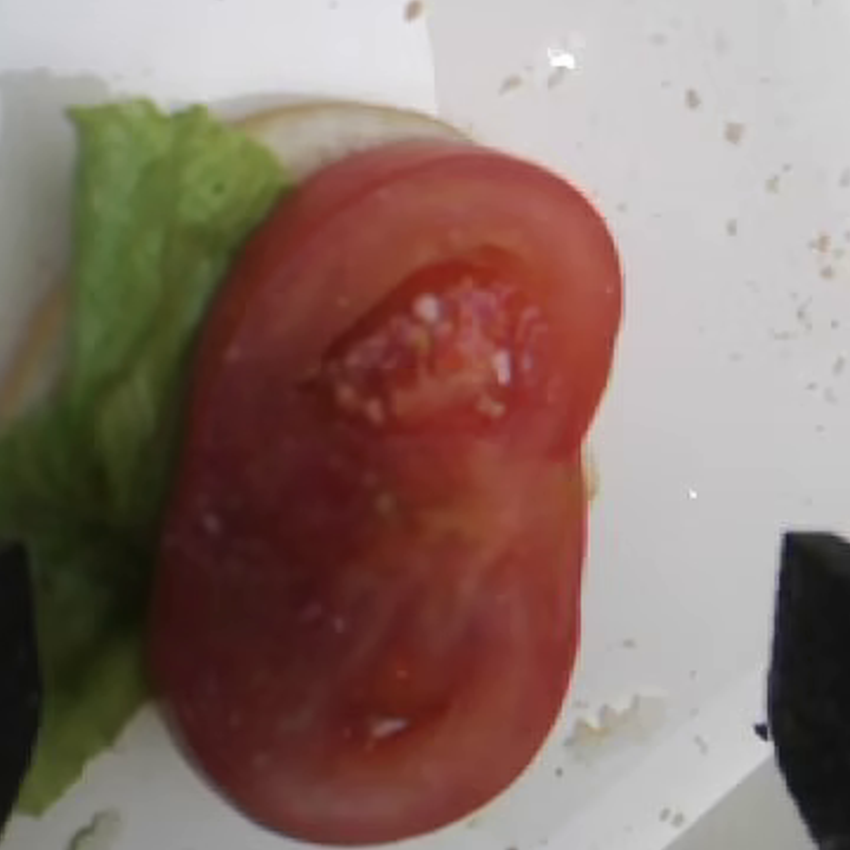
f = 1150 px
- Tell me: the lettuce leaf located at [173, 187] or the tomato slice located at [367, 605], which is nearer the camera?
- The lettuce leaf
